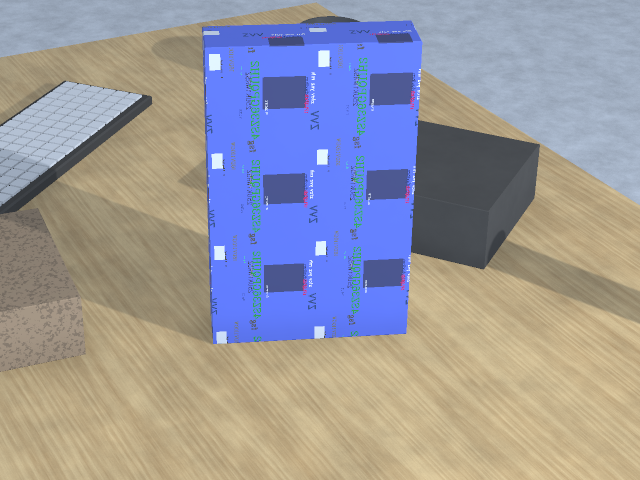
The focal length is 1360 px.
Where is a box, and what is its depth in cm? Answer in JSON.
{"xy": [310, 178], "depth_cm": 120.2}
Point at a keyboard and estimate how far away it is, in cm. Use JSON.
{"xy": [58, 136], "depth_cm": 163.3}
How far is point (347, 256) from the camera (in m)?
1.25
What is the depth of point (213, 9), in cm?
433.8
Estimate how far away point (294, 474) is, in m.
1.11
